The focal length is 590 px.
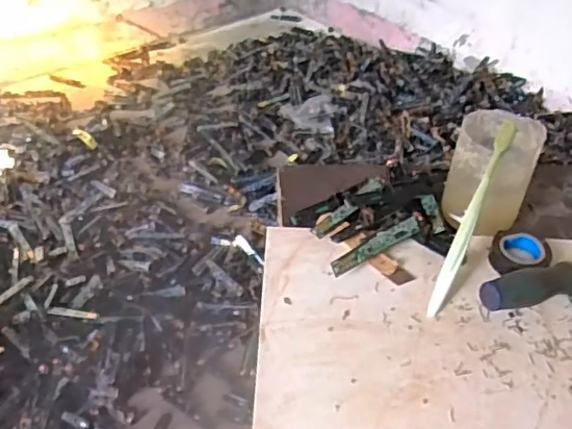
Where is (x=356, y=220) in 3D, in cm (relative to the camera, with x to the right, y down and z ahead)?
(6.6, 0.5, 55.9)

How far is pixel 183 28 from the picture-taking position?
168.6 centimetres

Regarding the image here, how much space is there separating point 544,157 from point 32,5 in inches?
48.62

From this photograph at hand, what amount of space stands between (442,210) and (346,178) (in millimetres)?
106

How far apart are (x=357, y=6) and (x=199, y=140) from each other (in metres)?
0.659

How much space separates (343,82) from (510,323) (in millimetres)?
1113

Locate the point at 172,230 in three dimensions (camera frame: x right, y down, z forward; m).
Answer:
(-0.220, 0.031, 1.143)

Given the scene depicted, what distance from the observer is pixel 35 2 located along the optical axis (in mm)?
1419

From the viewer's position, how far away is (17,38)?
4.720ft

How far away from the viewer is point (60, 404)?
0.865 metres

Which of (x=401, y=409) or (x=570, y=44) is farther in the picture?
(x=570, y=44)

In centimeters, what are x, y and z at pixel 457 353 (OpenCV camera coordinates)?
(13.6, 11.0, 46.9)

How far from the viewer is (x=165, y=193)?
1.226 m

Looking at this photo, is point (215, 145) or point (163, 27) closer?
point (215, 145)

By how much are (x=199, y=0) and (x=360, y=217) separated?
1303mm

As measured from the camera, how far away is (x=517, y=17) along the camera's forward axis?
1353 mm

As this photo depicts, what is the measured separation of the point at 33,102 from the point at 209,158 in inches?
19.24

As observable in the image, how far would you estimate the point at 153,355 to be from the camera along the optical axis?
94.7 cm

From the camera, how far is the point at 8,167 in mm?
1242

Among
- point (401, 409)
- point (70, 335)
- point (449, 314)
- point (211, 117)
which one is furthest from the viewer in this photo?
point (211, 117)

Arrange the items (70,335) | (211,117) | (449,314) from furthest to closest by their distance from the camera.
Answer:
(211,117)
(70,335)
(449,314)

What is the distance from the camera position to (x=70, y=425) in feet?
2.812

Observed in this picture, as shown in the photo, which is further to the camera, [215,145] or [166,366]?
[215,145]
